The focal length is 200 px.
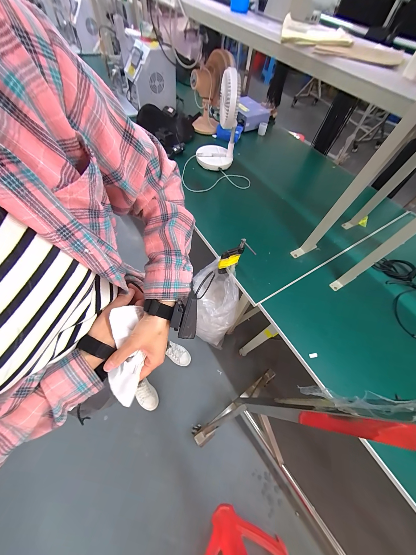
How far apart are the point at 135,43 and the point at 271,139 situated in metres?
0.947

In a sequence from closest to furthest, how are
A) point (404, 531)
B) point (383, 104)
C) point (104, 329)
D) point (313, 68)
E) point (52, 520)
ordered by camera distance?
point (104, 329), point (383, 104), point (313, 68), point (404, 531), point (52, 520)

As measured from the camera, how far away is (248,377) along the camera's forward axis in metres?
1.186

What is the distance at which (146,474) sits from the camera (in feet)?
3.565

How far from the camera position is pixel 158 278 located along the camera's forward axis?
31.4cm

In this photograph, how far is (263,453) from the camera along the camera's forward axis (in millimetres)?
1070

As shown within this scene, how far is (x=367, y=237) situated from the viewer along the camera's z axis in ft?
2.839

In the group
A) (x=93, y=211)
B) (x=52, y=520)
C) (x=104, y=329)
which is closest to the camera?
(x=93, y=211)

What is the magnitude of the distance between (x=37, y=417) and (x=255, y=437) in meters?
1.214

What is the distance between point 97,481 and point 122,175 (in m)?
1.632

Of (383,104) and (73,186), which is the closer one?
(73,186)

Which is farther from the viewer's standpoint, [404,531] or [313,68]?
[404,531]

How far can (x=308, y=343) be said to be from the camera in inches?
23.95

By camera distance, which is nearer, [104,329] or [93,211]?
[93,211]

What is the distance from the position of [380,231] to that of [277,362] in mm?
869

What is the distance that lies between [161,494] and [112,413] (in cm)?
49.8

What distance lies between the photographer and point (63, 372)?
10.52 inches

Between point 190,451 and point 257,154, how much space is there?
1.868 metres

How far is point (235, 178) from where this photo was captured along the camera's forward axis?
1014mm

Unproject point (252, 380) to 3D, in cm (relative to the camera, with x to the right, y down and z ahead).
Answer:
(26.9, 61.5, 116.6)

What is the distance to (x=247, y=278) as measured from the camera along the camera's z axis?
28.10 inches

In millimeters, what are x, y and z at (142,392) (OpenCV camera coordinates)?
(-363, 641, 1082)

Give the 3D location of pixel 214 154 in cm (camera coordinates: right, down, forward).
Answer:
(3.8, -65.3, 105.5)
